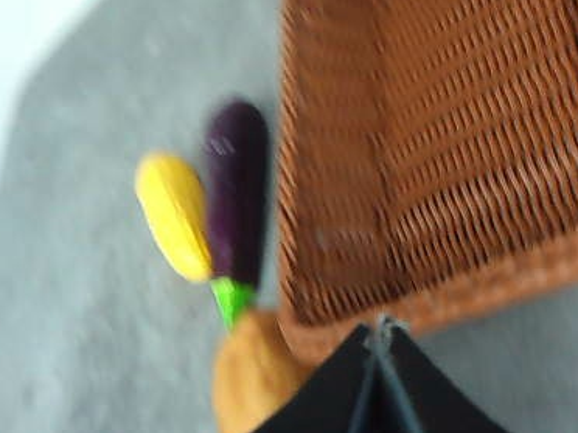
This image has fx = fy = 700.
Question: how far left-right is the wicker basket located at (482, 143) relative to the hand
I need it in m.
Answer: right 0.047 metres

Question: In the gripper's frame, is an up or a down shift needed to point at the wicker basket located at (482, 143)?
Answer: down

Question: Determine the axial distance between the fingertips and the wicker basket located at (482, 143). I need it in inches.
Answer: approximately 8.2 inches

